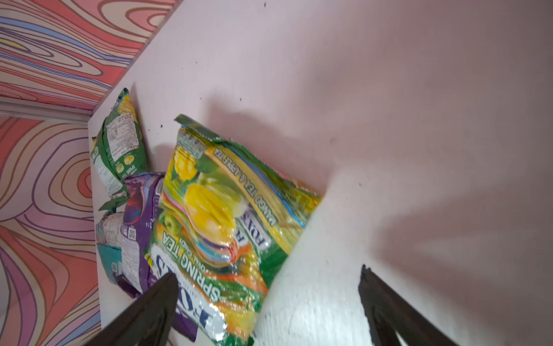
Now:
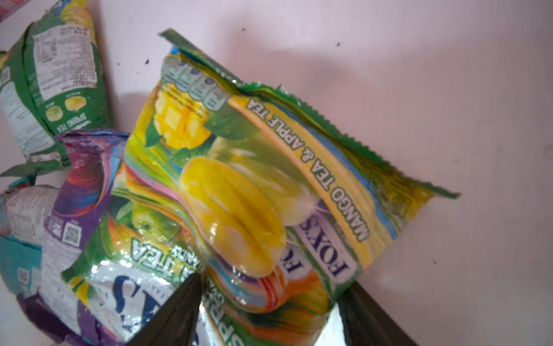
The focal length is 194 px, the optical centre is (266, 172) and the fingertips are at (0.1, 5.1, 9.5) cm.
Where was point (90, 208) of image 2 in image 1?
[138, 218]
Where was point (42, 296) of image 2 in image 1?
[124, 273]
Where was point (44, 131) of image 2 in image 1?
[116, 179]
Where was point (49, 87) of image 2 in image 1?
[116, 153]
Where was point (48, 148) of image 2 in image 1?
[120, 189]
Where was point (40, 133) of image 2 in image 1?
[115, 181]
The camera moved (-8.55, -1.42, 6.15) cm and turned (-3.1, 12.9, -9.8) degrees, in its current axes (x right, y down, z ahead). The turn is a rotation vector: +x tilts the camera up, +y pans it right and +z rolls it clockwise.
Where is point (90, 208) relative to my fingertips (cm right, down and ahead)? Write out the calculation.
Same point in image 1: (138, 218)
Lens distortion: small
With the camera's turn undone = (138, 218) rotated by (3.1, -12.9, 9.8) degrees = (58, 184)
Parallax in x = 58 - 90 = -32 px
Pixels from centre = 58 - 266 = -208 px
Depth = (focal length * move right - pixels from centre * move ahead) / parallax = (194 * (-8.55) - (-208) * 6.15) / (-32) = (-1658.7 - (-1279.2)) / (-32) = -379.5 / (-32) = 11.9 cm
Right of the camera = (x - centre x) * depth / focal length = (90 - 266) * 11.9 / 194 = -10.8 cm
Down from the camera = (y - centre y) * depth / focal length = (208 - 172) * 11.9 / 194 = 2.2 cm
Offset = (right, down, depth) - fingertips = (-10.8, 2.2, 11.9) - (0.1, 5.1, 9.5) = (-10.9, -2.9, 2.4) cm
Would the fingertips close on that exact spot? no
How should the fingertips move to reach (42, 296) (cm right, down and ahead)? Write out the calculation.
Same point in image 1: (124, 273)
Lens distortion: small
With the camera's turn undone = (124, 273) rotated by (3.1, -12.9, 9.8) degrees = (28, 247)
Parallax in y = 247 - 296 = -49 px
Pixels from centre = 247 - 172 = 75 px
Depth = (focal length * move down - pixels from centre * move ahead) / parallax = (194 * (-1.42) - 75 * 6.15) / (-49) = (-275.48 - 461.25) / (-49) = -736.73 / (-49) = 15.0 cm
Right of the camera ≈ -17.4 cm
Down from the camera ≈ 9.0 cm
Offset = (right, down, depth) - fingertips = (-17.4, 9.0, 15.0) - (0.1, 5.1, 9.5) = (-17.5, 3.9, 5.5) cm
Would the fingertips close on that exact spot? no
